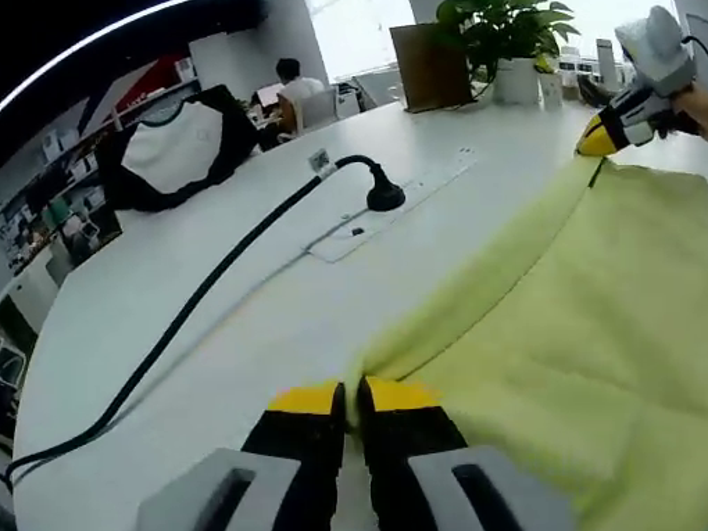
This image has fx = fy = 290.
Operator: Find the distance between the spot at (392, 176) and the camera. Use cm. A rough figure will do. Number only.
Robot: 34
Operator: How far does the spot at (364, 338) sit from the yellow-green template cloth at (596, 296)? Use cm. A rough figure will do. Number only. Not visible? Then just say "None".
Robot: 13
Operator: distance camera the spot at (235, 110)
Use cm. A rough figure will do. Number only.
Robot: 71
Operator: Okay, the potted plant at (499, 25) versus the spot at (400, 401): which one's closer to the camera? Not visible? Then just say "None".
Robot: spot at (400, 401)
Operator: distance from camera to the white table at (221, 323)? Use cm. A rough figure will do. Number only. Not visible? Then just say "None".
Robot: 19
